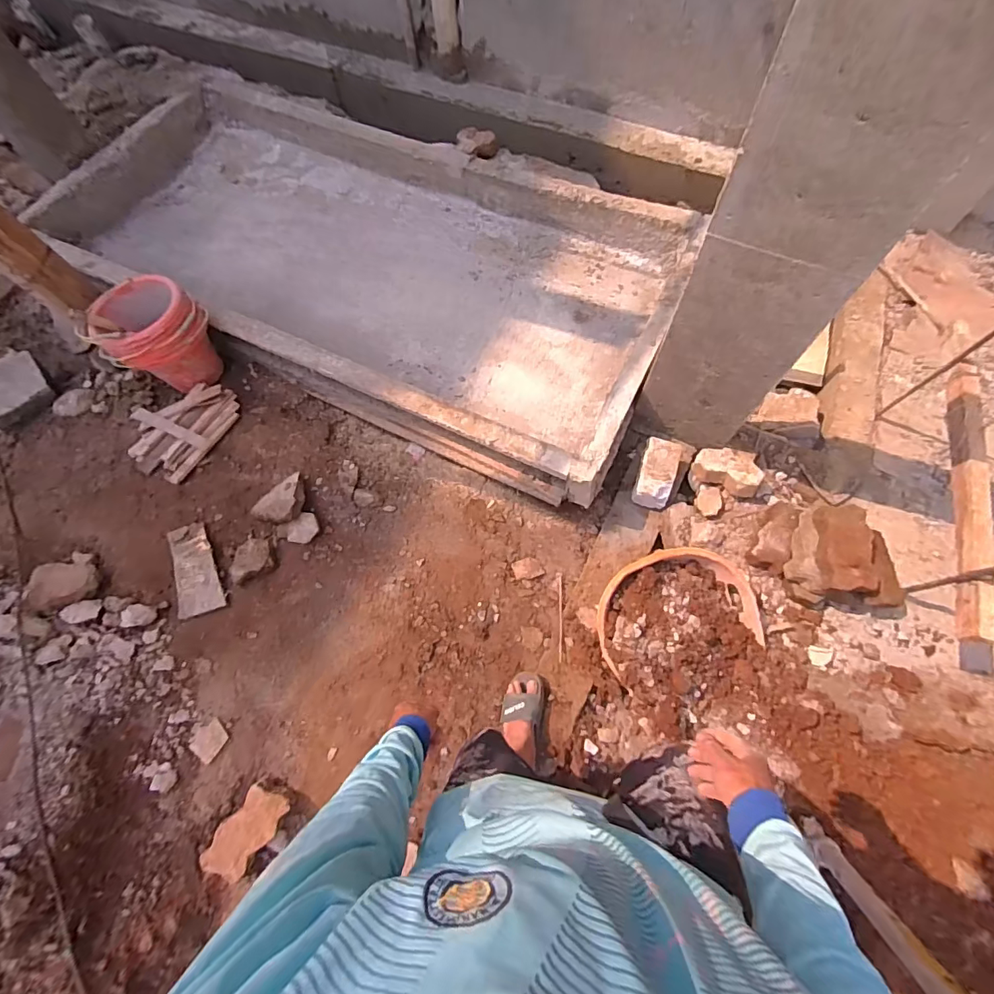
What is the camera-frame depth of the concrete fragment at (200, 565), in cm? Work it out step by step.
Edges: (179, 528), (203, 615)
Physical span across the line of sight ≈ 27.7 cm
Span in pixels = sqrt((203 - 179)^2 + (615 - 528)^2) = 90 px
Focal length ≈ 470 px
Distance = focal length * physical span / span in pixels = 470 * 27.7 / 90 = 144.7 cm
